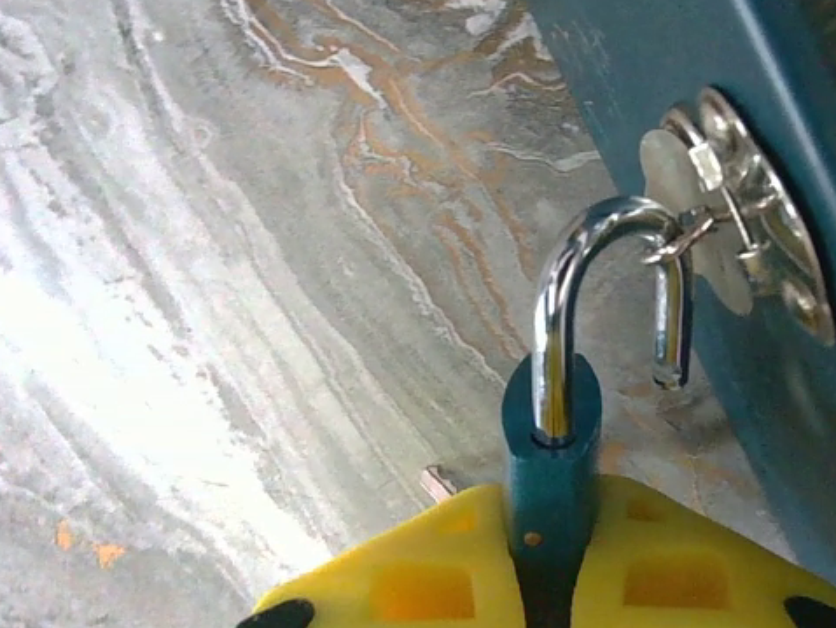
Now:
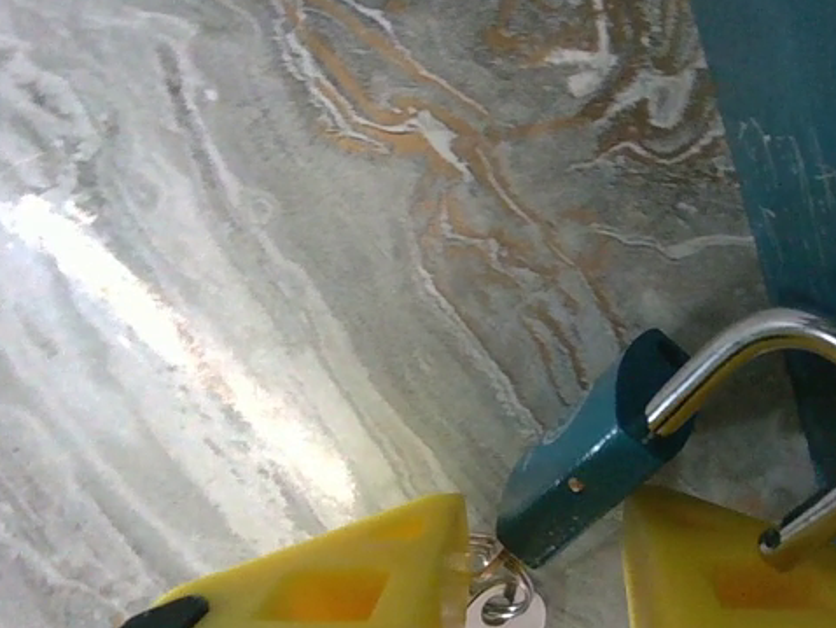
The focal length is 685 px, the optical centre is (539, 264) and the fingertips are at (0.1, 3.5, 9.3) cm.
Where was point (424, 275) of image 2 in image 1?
[345, 190]
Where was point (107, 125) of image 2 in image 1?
[64, 63]
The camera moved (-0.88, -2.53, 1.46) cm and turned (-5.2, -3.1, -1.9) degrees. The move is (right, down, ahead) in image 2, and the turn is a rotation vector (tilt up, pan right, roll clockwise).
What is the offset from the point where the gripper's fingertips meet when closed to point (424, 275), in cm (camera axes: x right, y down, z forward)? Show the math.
Same point in image 1: (345, 190)
Lens distortion: small
With the camera's turn undone = (345, 190) rotated by (5.2, 3.1, 1.9) degrees = (386, 122)
Parallax in y = 122 - 275 = -153 px
Pixels from centre = 122 - 264 = -142 px
Depth = (focal length * move down - pixels from centre * move ahead) / parallax = (685 * (-2.53) - (-142) * 1.46) / (-153) = (-1733.05 - (-207.32)) / (-153) = -1525.73 / (-153) = 10.0 cm
Right of the camera = (x - centre x) * depth / focal length = (424 - 539) * 10.0 / 685 = -1.7 cm
Down from the camera = (y - centre y) * depth / focal length = (275 - 264) * 10.0 / 685 = 0.2 cm
From the fingertips = (right, down, depth) - fingertips = (-1.7, 0.2, 10.0) - (0.1, 3.5, 9.3) = (-1.8, -3.3, 0.7) cm
Between the fingers? no
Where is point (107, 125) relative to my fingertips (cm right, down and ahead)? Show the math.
Same point in image 1: (64, 63)
Lens distortion: small
With the camera's turn undone = (64, 63) rotated by (5.2, 3.1, 1.9) degrees = (111, -13)
Parallax in y = -13 - 125 = -138 px
Pixels from centre = -13 - 264 = -277 px
Depth = (focal length * move down - pixels from centre * move ahead) / parallax = (685 * (-2.53) - (-277) * 1.46) / (-138) = (-1733.05 - (-404.42)) / (-138) = -1328.63 / (-138) = 9.6 cm
Right of the camera = (x - centre x) * depth / focal length = (107 - 539) * 9.6 / 685 = -6.1 cm
Down from the camera = (y - centre y) * depth / focal length = (125 - 264) * 9.6 / 685 = -1.9 cm
From the fingertips = (right, down, depth) - fingertips = (-6.1, -1.9, 9.6) - (0.1, 3.5, 9.3) = (-6.2, -5.4, 0.3) cm
Between the fingers? no
